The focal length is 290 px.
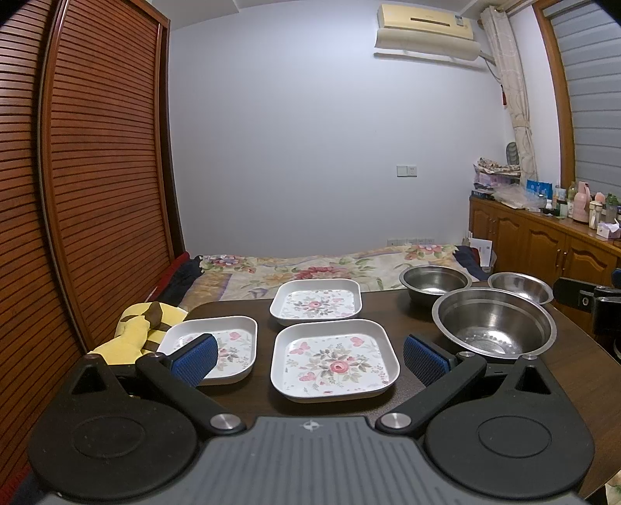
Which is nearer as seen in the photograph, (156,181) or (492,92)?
(156,181)

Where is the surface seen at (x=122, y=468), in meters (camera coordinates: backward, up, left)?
(-0.038, -0.040, 0.039)

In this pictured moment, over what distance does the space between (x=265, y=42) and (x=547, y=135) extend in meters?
2.251

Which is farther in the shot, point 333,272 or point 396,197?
point 396,197

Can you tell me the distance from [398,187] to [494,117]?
1.144 metres

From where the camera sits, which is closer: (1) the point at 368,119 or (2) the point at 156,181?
(2) the point at 156,181

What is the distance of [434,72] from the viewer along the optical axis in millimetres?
1810

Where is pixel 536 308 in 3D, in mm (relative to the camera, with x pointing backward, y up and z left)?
(-307, -50, -300)

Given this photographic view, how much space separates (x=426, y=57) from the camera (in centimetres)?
176.5

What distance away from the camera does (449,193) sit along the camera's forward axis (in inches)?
84.85

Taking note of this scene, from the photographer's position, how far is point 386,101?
6.298ft

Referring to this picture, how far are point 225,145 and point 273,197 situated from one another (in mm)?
573

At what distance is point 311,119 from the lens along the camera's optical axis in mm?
1978

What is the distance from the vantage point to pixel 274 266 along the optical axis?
1500 mm

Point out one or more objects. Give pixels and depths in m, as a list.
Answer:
- bench (388,306): 0.489 m

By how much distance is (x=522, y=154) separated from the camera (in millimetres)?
1638

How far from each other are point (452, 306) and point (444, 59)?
243.9cm

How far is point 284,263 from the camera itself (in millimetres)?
1536
